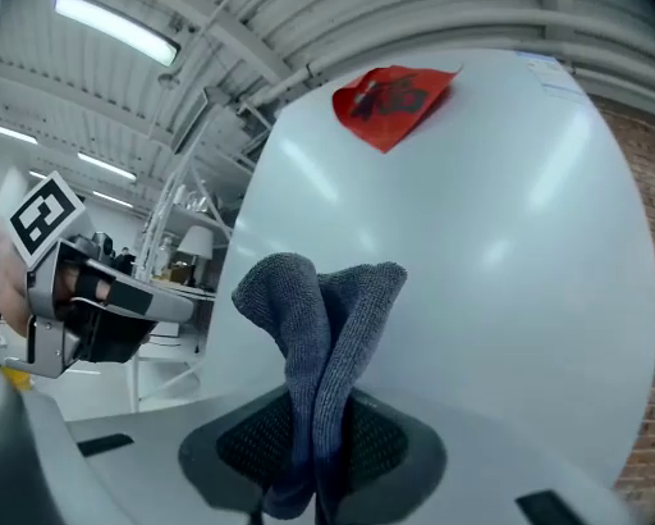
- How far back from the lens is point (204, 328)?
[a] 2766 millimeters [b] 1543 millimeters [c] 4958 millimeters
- b
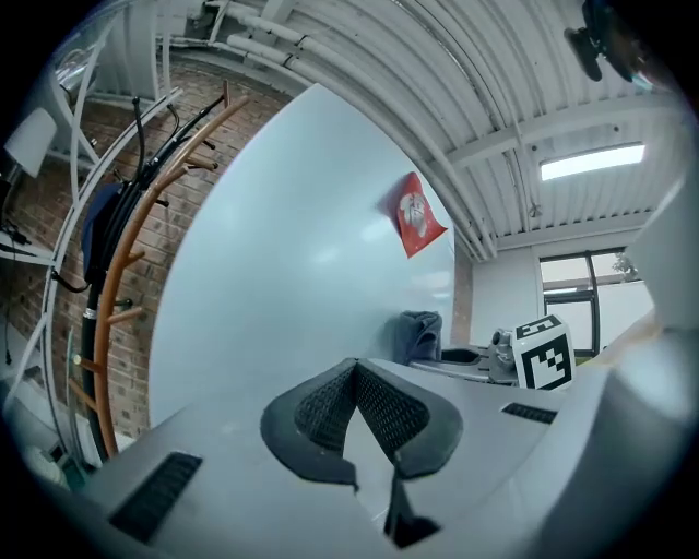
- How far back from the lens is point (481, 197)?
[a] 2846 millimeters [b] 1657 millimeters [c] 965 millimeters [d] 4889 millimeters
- b
